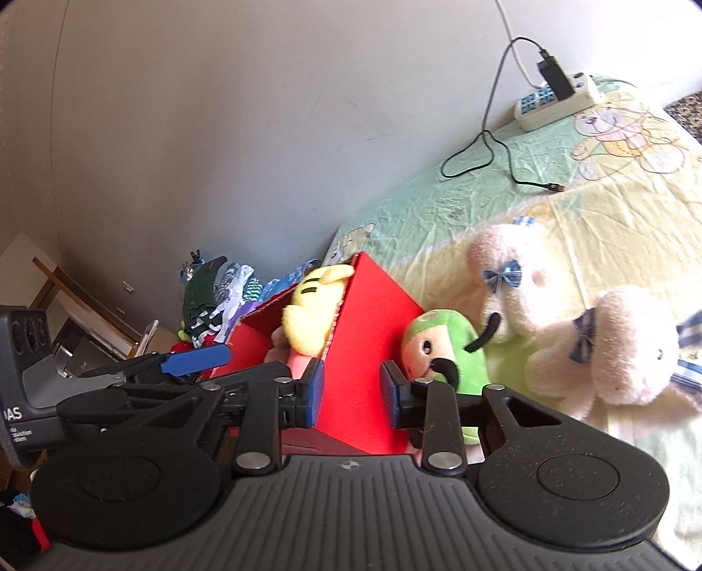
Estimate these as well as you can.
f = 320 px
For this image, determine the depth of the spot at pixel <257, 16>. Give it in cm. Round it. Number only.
49
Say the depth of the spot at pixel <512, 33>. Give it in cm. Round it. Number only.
41
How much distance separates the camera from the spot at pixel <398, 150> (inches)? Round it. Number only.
27
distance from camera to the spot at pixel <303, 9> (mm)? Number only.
472
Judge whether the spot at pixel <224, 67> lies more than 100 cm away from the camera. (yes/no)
no
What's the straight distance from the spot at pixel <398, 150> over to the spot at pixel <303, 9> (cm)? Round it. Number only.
38
